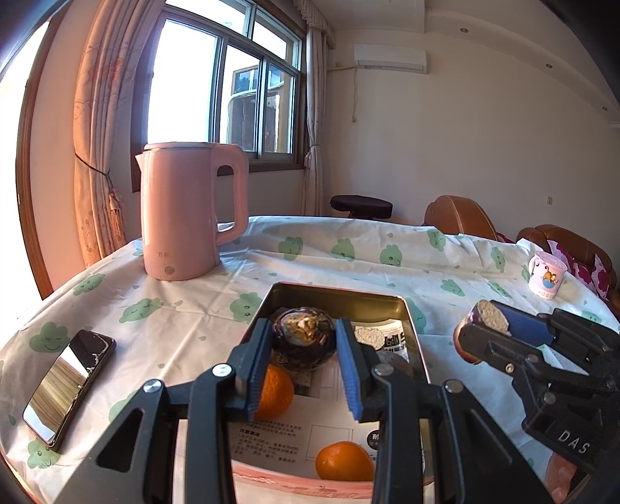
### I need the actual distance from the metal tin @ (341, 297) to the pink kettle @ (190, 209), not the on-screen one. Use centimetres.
Estimated: 25.0 centimetres.

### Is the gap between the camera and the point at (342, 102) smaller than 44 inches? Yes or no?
No

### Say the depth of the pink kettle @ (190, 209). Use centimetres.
32.1 centimetres.

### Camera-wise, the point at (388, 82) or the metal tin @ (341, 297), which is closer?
Looks like the metal tin @ (341, 297).

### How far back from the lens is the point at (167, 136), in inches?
The point at (167, 136) sits about 38.0 inches away.

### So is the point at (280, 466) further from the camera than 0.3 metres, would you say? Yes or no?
No

